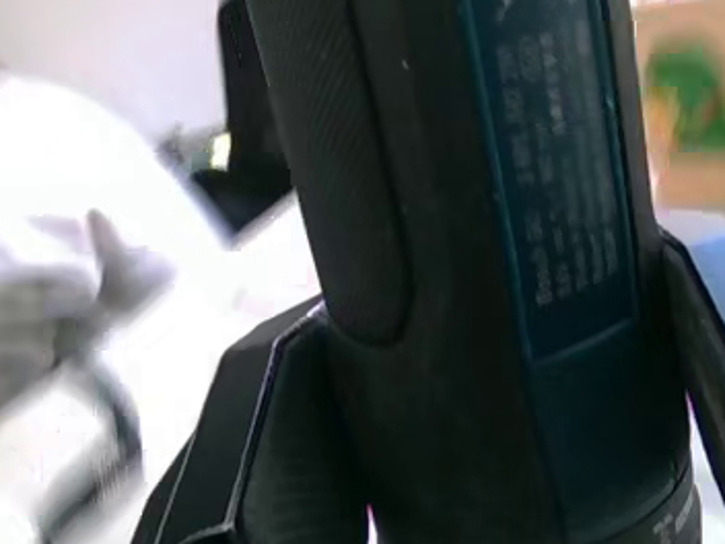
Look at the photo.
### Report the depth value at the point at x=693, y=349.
0.069 m.

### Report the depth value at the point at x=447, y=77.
0.060 m.

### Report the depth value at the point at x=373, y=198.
0.066 m.

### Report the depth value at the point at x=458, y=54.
0.060 m.

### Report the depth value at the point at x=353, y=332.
0.074 m.

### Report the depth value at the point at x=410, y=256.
0.066 m.

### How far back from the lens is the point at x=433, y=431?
0.074 m.

